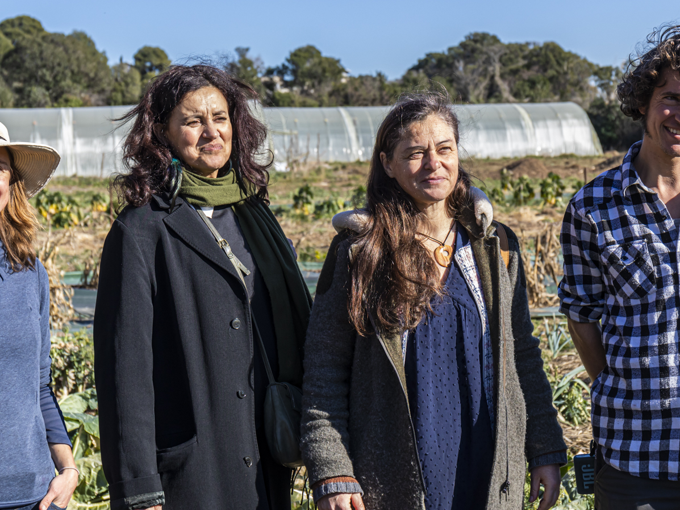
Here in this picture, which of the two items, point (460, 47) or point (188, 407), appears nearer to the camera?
point (188, 407)

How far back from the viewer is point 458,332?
1.98m

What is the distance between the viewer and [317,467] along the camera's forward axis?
192 centimetres

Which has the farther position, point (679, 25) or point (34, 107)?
point (34, 107)

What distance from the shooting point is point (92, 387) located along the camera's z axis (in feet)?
15.3

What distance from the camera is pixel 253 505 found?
2012mm

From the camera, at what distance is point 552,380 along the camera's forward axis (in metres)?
4.12

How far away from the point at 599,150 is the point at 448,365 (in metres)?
26.3

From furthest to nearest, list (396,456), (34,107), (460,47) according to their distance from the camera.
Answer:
1. (460,47)
2. (34,107)
3. (396,456)

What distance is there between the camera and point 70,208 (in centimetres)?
1226

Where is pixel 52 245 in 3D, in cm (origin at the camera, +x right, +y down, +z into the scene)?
(-223, -8, 668)

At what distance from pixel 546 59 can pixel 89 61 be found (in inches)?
968

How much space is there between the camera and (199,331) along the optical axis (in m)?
2.01

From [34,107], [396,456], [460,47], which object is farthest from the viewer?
[460,47]

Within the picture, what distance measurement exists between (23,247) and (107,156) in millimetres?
22648

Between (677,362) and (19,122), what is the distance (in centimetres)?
2481

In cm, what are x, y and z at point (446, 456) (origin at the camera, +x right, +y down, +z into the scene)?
(25, 47, 195)

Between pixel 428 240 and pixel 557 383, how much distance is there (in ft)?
7.33

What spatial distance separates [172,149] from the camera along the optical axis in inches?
83.3

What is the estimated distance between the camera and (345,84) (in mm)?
43701

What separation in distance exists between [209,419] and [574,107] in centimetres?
2738

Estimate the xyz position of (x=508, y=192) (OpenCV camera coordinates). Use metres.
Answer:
(3.13, -1.17, 15.65)

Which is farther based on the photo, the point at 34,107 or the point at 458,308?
the point at 34,107
